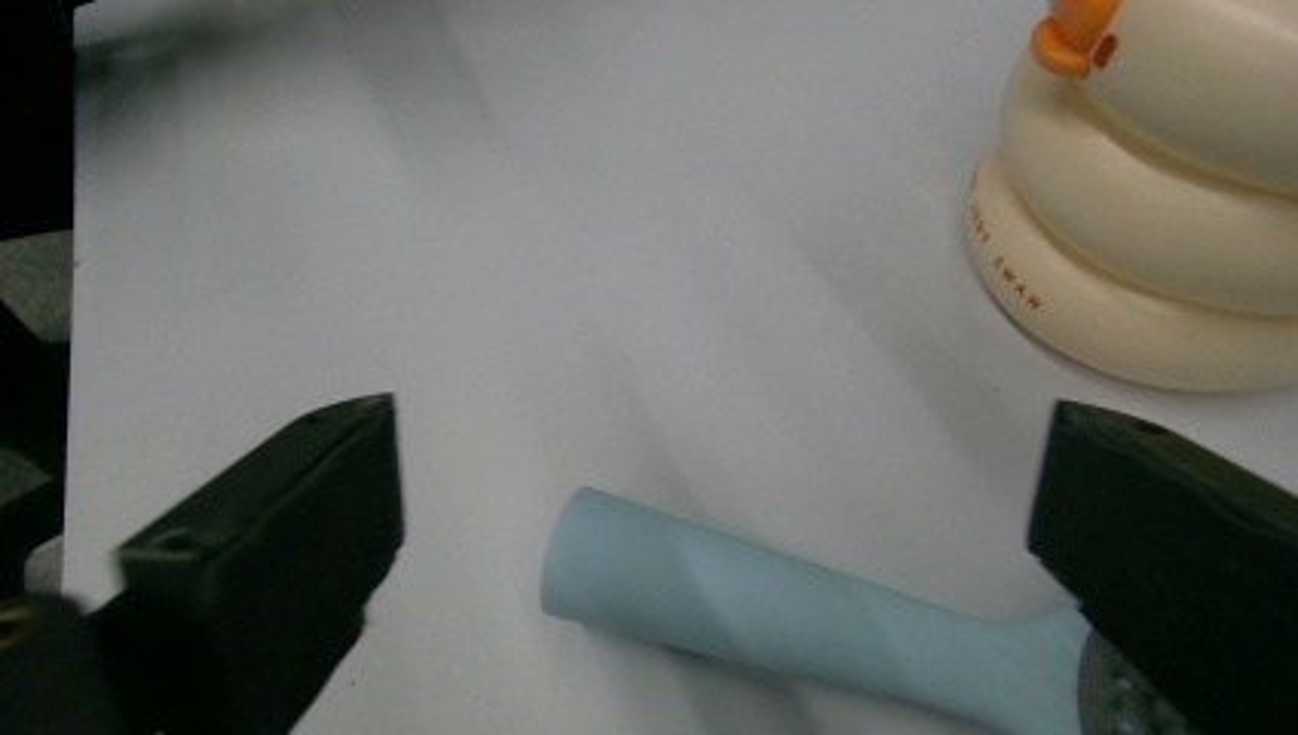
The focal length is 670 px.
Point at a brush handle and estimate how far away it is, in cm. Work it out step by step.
Pixel: (766, 604)
Edges: (549, 551), (1076, 678)
Size in the image = √((1076 − 549)² + (678 − 551)²) = 542 px
True size ≈ 11.0 cm
Distance = focal length × true size / size in the image = 670 × 11.0 / 542 = 13.6 cm
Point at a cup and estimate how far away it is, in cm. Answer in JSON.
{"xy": [1164, 243], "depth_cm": 13.8}
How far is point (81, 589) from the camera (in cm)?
18.5
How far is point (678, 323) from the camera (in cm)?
20.7
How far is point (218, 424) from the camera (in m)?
0.21
